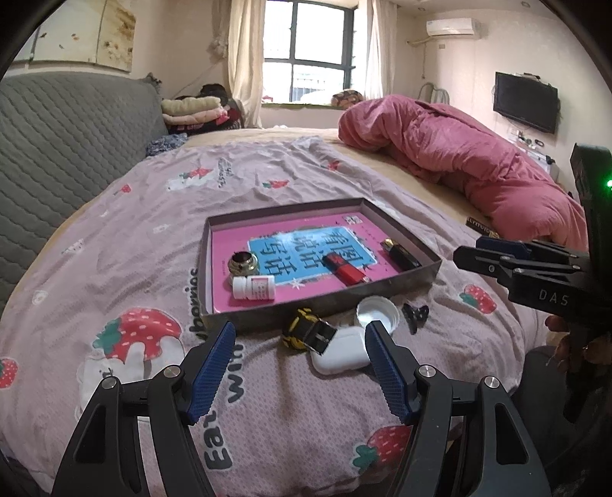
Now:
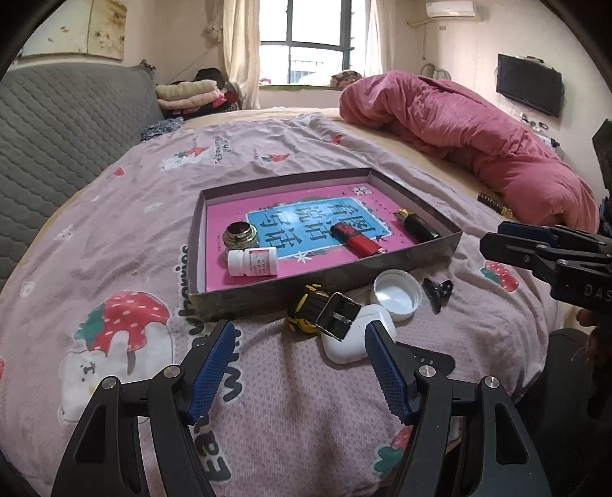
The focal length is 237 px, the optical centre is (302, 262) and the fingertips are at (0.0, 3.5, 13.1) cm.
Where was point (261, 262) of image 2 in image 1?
[261, 288]
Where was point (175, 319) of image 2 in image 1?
[186, 334]
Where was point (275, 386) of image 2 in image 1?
[271, 391]
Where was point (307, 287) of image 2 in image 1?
[299, 311]
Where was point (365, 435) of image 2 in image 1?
[344, 434]
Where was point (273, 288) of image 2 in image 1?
[271, 312]
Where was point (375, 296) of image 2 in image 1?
[357, 319]
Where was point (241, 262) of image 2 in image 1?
[244, 287]
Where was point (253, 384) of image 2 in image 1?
[252, 389]
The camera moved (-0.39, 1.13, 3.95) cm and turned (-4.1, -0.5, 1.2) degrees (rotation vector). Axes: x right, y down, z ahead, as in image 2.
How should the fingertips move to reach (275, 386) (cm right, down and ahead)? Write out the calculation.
Same point in image 1: (271, 391)
Lens distortion: too large to triangulate
Depth by eye ≈ 15.5 cm
Right of the camera ≈ -1.9 cm
Down from the camera ≈ 9.1 cm
From the fingertips = (right, down, depth) - fingertips = (-1.9, 9.1, 15.5) - (0.0, 3.5, 13.1) = (-1.9, 5.6, 2.4) cm
Would closing now pinch that exact spot? no
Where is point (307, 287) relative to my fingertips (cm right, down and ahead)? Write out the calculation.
Same point in image 1: (299, 311)
Lens distortion: small
With the camera's turn undone = (299, 311) rotated by (4.1, 0.5, -1.2) degrees = (302, 294)
Parallax in y = 294 - 287 = 7 px, too small to triangulate
Depth by eye ≈ 18.7 cm
Right of the camera = (x - centre x) × depth / focal length = (307 - 302) × 18.7 / 237 = 0.4 cm
Down from the camera = (y - centre y) × depth / focal length = (287 - 262) × 18.7 / 237 = 2.0 cm
From the fingertips = (right, down, depth) - fingertips = (0.4, 2.0, 18.7) - (0.0, 3.5, 13.1) = (0.4, -1.5, 5.6) cm
Would closing now pinch that exact spot? no
